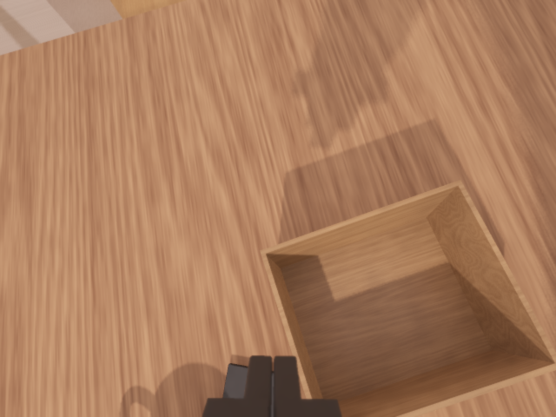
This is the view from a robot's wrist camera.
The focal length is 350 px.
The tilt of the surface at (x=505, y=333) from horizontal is 90 deg.
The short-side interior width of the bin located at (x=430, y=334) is 12.3 centimeters.
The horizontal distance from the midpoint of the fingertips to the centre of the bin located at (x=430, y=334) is 7.7 centimeters.
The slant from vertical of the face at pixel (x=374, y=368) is 90 deg.
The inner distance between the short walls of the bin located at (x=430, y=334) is 14.7 centimeters.
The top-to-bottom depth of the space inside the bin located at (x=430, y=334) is 8.5 centimeters.
